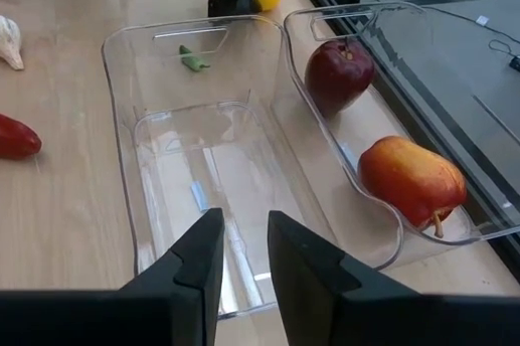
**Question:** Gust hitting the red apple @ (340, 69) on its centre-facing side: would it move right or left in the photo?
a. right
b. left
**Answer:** a

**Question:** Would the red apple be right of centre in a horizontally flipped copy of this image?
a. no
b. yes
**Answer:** a

